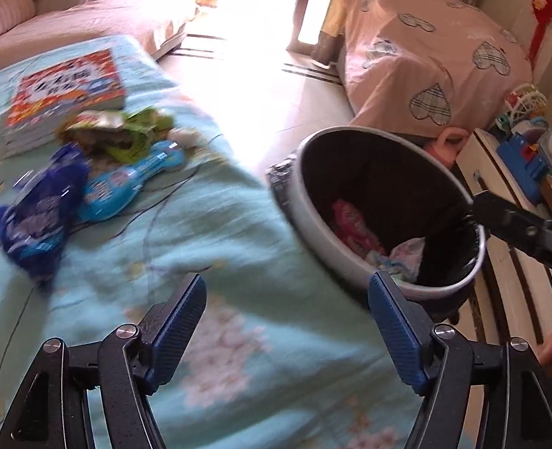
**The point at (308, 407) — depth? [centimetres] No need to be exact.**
~14cm

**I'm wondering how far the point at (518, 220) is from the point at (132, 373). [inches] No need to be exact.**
~7in

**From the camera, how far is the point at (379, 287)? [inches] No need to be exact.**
~4in

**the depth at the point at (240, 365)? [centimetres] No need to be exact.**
~15cm

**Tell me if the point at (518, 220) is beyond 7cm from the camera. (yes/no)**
yes

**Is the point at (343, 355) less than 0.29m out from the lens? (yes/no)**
yes

